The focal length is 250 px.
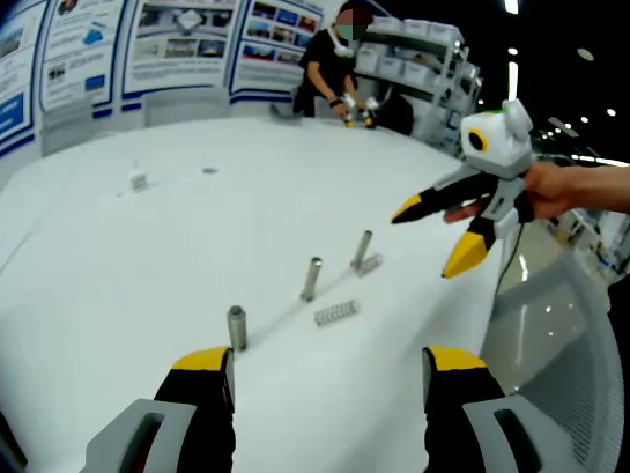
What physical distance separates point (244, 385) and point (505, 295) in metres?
0.419

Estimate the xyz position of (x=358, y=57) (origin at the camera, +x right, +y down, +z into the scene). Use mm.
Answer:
(492, -2094, 2276)

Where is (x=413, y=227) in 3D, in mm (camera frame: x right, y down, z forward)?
(201, -19, 475)

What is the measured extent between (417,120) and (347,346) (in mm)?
2566

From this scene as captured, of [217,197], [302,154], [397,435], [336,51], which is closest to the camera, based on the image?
[397,435]

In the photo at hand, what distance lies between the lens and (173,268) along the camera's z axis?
267 millimetres

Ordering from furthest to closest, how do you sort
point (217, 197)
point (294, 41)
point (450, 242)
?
point (294, 41)
point (450, 242)
point (217, 197)

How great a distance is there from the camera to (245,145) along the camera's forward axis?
69.7 cm

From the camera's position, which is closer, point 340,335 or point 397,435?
point 397,435

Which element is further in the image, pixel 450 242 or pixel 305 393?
pixel 450 242

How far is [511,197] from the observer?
0.176 m

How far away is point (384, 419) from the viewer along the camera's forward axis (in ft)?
0.561

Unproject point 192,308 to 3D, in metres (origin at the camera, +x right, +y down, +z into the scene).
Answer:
(-0.131, 0.076, 0.232)

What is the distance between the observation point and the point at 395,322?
10.64 inches

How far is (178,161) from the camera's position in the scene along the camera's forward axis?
52.2cm

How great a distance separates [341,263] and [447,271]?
0.181 m

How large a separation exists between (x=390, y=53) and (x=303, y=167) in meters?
3.689

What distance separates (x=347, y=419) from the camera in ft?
0.556

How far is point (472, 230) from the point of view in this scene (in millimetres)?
181

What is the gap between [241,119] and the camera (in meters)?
1.031

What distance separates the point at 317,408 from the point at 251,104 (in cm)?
259.3

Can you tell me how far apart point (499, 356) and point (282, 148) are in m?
0.755

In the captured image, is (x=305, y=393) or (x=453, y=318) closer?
(x=305, y=393)
